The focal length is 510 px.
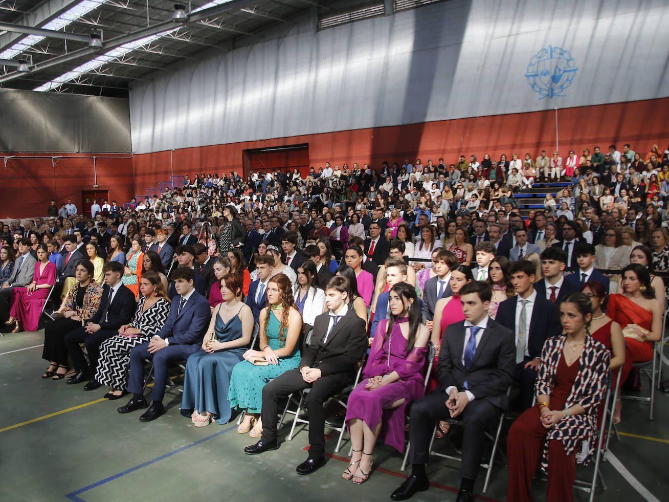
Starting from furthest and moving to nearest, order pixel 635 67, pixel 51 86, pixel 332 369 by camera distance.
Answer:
pixel 51 86 → pixel 635 67 → pixel 332 369

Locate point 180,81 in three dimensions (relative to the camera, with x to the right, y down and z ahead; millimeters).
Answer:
(-7743, -8496, 25524)

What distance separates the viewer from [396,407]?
3.72m

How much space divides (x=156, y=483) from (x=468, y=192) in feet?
41.1

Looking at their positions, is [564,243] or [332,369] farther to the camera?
[564,243]

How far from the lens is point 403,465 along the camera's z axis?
12.1ft

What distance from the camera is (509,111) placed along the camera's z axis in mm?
15781

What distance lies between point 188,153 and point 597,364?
82.1 ft

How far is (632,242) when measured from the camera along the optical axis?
23.9 ft

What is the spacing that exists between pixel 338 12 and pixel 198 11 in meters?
5.79

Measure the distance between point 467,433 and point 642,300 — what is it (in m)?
2.30

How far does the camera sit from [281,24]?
69.4ft

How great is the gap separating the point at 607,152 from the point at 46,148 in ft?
83.5

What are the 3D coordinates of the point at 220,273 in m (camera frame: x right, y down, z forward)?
(-1.19, 0.24, 5.31)

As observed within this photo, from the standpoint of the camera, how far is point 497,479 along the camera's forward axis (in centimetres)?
352

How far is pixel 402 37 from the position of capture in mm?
17721

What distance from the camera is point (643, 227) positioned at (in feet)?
26.8

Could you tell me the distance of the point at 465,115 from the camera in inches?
655

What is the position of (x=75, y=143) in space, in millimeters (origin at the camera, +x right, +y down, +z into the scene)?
(-13744, -5723, 26934)

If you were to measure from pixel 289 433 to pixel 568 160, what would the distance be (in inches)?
521

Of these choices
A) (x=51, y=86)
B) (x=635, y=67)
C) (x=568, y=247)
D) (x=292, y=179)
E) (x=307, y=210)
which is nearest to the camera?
(x=568, y=247)

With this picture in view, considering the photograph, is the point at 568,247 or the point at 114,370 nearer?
the point at 114,370

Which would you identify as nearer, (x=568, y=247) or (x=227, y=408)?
(x=227, y=408)
